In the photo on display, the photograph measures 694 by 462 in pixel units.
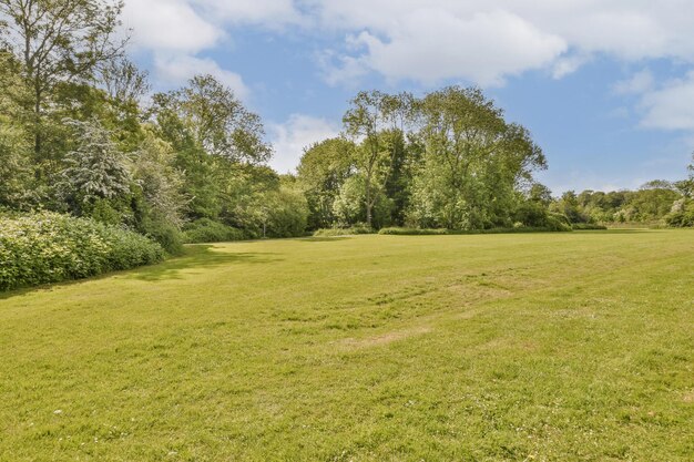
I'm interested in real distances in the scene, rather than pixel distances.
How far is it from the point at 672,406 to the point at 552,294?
208 inches

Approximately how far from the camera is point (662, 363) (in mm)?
5465

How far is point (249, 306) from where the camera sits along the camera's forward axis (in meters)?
8.25

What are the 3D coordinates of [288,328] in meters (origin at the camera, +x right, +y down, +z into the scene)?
(-1.04, 1.74, 7.03)

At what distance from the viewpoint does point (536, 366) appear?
545 cm

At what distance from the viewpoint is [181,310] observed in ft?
25.9

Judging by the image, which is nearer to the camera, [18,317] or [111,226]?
[18,317]

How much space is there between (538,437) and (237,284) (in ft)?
26.8

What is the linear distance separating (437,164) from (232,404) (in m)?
44.0

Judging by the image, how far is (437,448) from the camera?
3.66 metres

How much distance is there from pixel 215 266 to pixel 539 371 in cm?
1150

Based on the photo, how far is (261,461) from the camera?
11.5ft

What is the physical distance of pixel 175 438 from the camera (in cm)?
382

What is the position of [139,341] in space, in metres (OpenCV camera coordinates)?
(-3.28, 1.75, 6.21)

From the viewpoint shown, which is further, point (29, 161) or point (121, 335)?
point (29, 161)

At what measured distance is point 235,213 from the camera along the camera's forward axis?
3953 centimetres

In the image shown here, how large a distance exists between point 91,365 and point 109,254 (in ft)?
27.7

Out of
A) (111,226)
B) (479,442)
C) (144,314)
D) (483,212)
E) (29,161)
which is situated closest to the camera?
(479,442)

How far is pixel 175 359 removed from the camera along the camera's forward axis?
5.65m

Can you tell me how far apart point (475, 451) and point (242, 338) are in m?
4.07

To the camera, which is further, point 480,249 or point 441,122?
point 441,122

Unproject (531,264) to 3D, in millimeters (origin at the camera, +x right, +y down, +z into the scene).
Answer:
(6248, 1126, 13344)

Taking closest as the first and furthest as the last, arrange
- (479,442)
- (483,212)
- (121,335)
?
1. (479,442)
2. (121,335)
3. (483,212)
